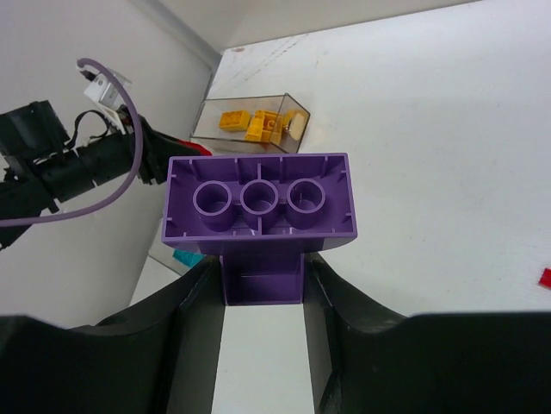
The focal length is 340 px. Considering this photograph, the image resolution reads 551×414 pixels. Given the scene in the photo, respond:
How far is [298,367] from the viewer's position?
438 mm

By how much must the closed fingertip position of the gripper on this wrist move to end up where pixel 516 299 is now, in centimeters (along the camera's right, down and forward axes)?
(23.0, 6.5, 16.6)

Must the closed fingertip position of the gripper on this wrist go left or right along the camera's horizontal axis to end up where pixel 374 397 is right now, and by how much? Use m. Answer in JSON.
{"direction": "right", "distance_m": 0.020}

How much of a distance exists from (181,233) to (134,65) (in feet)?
2.411

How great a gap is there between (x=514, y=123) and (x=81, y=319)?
0.856m

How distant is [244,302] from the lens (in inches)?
5.59

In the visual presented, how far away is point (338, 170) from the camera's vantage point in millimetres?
123

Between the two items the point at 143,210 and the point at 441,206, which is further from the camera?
the point at 143,210

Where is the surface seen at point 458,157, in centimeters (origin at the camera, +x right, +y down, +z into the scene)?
(20.6, -5.9, 38.5)

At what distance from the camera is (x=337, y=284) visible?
0.099 m

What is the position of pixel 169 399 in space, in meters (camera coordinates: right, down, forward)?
(-0.022, 0.038, 0.068)

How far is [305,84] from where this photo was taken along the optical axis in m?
0.575

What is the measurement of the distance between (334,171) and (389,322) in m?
0.067

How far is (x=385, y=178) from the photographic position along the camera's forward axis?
0.435 meters

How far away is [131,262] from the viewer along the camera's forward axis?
0.806 m

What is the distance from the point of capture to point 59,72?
62.4cm

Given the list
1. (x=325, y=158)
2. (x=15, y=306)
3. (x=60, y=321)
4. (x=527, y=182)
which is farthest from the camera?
(x=60, y=321)

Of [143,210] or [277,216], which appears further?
[143,210]

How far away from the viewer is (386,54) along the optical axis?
48.5cm

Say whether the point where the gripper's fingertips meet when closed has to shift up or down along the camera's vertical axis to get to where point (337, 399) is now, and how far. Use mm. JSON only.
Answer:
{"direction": "down", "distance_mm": 21}

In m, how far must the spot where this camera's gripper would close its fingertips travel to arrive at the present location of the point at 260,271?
0.010

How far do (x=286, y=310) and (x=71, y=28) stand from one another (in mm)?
634

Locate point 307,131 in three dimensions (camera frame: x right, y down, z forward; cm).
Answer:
(4.8, -12.4, 54.1)

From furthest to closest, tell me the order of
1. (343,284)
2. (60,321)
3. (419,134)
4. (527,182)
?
1. (60,321)
2. (419,134)
3. (527,182)
4. (343,284)

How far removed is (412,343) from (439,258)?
0.371m

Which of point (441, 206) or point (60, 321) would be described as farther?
point (60, 321)

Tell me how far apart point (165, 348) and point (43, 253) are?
0.747 metres
